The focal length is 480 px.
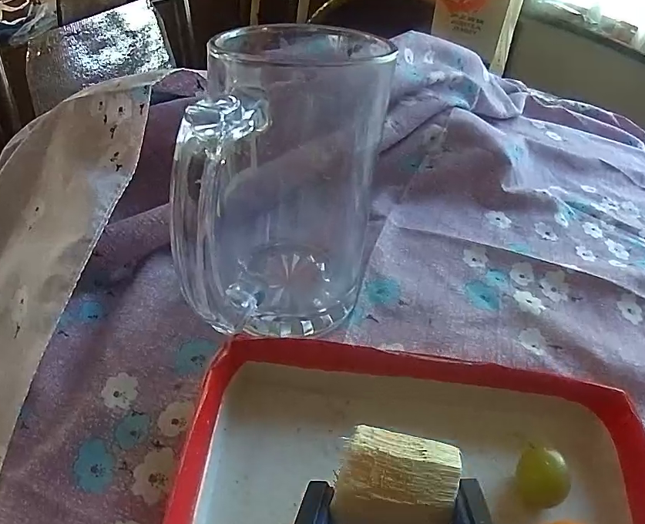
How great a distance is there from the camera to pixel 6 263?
0.918 ft

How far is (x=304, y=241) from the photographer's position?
0.231 m

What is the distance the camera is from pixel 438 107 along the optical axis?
389 millimetres

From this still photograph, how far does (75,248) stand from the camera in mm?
256

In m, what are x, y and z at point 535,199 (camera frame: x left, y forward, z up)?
(-0.182, 0.385, 0.062)

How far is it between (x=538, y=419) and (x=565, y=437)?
0.059 feet

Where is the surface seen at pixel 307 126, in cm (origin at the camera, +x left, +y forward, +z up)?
(0.7, 18.8, 5.5)

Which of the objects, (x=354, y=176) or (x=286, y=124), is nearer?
(x=286, y=124)

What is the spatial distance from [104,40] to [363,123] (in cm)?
52.0

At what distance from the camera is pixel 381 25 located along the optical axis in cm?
160.1

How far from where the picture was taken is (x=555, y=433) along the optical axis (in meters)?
0.205

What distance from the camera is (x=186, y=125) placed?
152 millimetres

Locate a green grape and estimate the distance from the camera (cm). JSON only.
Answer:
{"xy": [541, 477], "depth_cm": 17.0}

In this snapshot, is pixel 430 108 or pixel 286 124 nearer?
pixel 286 124

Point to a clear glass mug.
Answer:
(281, 187)

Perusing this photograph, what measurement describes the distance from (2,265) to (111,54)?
0.400 meters

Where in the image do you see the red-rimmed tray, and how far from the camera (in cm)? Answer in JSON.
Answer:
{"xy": [425, 366], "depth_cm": 21.0}

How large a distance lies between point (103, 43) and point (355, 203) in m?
0.517

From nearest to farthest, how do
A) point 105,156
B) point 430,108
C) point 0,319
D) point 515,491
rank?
point 515,491
point 0,319
point 105,156
point 430,108

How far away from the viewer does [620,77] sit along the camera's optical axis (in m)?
1.243
